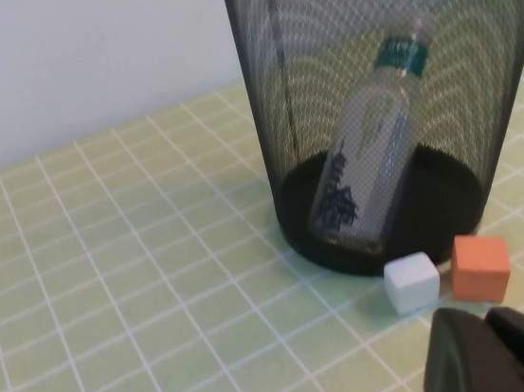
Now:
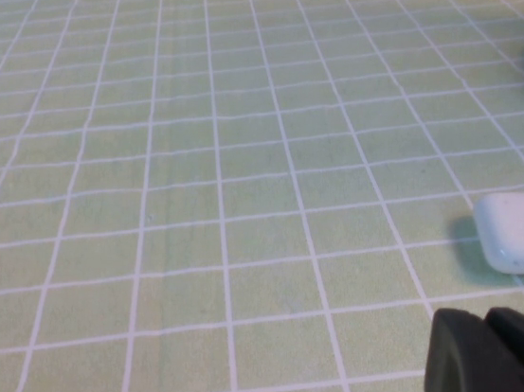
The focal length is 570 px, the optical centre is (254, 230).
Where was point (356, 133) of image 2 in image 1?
[150, 365]
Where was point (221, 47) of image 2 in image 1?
out of view
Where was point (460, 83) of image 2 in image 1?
[225, 274]
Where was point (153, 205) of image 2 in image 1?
out of view
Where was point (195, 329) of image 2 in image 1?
out of view
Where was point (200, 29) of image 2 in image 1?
out of view
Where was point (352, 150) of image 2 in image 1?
[149, 389]
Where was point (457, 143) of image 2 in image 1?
[235, 350]
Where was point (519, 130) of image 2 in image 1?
[281, 317]
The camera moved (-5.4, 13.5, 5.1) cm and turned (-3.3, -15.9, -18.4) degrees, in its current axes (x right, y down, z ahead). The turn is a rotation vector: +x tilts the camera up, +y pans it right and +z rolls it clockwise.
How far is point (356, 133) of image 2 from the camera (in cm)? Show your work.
Match in image 1: (150, 365)
Lens distortion: small
With the camera's turn undone = (150, 365) rotated by (3.3, 15.9, 18.4) degrees = (276, 315)
Shift in y = 315 - 133 = 182 px
Pixels from centre = 315 - 230 = 85 px
Depth = (focal length * move down - pixels from centre * move ahead) / shift = (570 * 13.5 - 85 * 5.1) / 182 = (7695 - 433.5) / 182 = 7261.5 / 182 = 39.9 cm
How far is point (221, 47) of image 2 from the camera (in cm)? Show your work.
Match in image 1: out of view, so can't triangulate
Depth by eye ~ 52.2 cm
